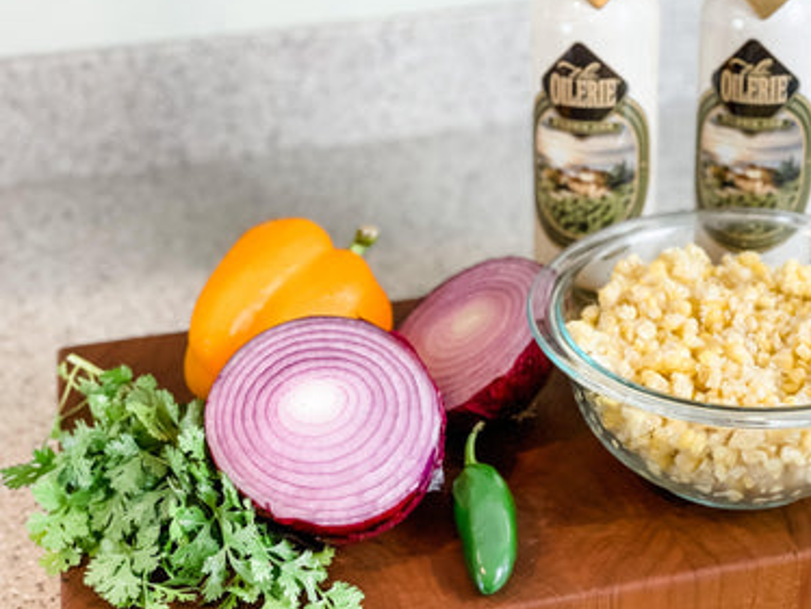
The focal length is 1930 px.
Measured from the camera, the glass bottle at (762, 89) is 901 millimeters away.
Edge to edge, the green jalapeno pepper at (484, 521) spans 24 millimeters.
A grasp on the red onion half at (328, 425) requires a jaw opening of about 88 millimeters.
